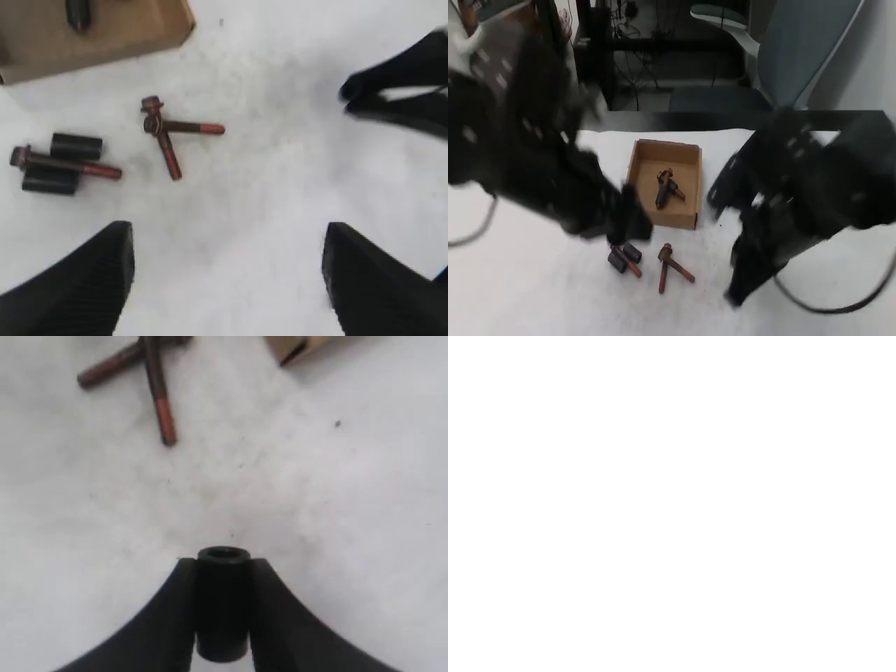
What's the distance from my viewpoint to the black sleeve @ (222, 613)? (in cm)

Its depth is about 10.6 centimetres.

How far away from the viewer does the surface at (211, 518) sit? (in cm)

The camera is 22.5 centimetres from the surface at (211, 518).

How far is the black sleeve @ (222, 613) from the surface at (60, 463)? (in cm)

That's roughly 15.3 centimetres.

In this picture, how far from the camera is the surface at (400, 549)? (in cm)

It's roughly 24.7 centimetres from the lens.

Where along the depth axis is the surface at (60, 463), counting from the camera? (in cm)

That's 20.9 centimetres.

